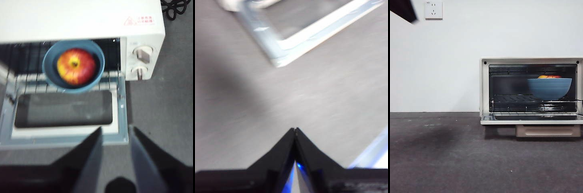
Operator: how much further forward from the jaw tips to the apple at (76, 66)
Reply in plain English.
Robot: Close to 227 millimetres.
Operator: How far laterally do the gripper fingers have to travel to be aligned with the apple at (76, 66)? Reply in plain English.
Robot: Just about 78 millimetres to the left.
